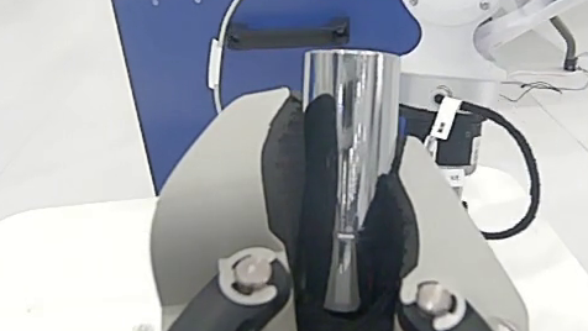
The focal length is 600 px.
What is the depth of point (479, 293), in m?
0.09
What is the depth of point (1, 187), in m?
1.96
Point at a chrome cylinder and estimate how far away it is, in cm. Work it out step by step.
Pixel: (348, 87)
Endpoints: (350, 49), (355, 309)
Size in the image = √((355 − 350)² + (309 − 49)²) = 260 px
Actual size ≈ 4.9 cm
Depth = focal length × actual size / size in the image = 600 × 4.9 / 260 = 11.3 cm
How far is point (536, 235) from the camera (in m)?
0.58
